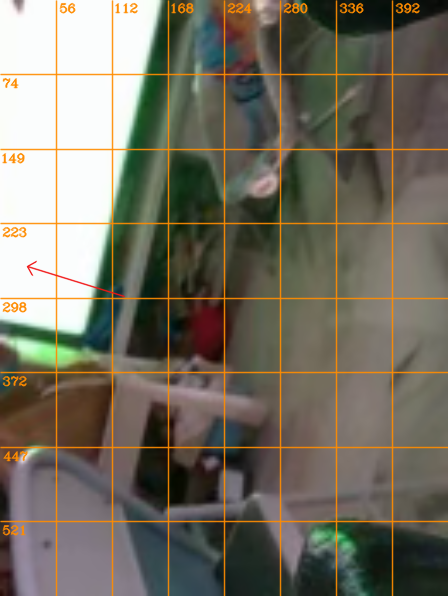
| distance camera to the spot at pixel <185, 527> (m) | 1.14 |
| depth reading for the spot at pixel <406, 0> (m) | 0.09 |
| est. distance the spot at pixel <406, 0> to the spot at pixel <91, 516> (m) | 0.94 |
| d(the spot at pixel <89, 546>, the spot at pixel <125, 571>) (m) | 0.06 |
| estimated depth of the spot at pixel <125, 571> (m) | 0.92 |
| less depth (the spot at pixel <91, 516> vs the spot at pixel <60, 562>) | spot at pixel <60, 562> |
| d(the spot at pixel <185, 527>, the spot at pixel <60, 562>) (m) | 0.33 |
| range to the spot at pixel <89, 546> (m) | 0.90 |
